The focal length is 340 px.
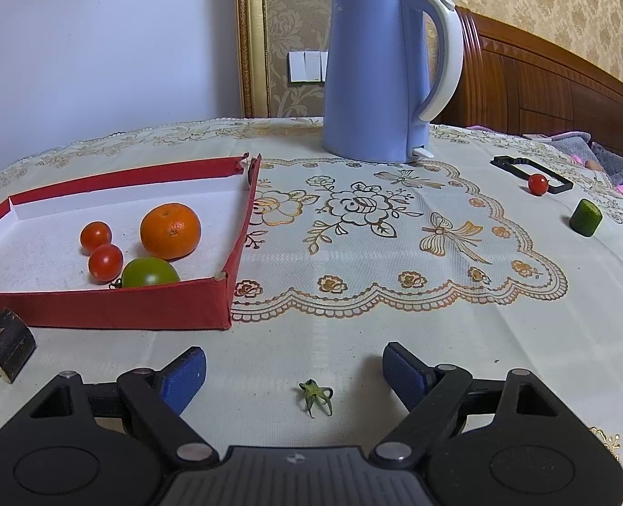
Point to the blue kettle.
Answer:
(378, 73)

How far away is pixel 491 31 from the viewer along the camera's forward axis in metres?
0.837

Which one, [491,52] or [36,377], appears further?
[491,52]

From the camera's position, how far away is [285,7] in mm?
738

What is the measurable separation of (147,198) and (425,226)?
0.270 m

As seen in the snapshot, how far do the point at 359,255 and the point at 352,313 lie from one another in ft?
0.197

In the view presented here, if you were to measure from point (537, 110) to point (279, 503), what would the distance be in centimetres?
136.8

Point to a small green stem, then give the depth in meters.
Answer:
(315, 396), 0.144 meters

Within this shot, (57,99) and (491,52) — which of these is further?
(491,52)

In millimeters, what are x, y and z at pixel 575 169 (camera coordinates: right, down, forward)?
(495, -164, 480)

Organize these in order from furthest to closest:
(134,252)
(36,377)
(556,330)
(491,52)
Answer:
(491,52)
(134,252)
(556,330)
(36,377)

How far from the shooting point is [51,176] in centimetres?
44.9

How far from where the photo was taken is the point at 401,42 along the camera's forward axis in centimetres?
33.8

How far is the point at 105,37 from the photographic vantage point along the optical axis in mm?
719

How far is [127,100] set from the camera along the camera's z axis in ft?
2.759

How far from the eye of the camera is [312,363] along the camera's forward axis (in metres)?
0.162

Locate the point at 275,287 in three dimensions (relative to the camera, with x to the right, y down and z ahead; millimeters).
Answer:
(-23, 21, 212)

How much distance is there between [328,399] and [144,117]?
3.343 ft

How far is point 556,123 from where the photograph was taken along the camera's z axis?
0.997 metres

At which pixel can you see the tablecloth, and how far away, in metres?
(389, 323), 0.185 metres
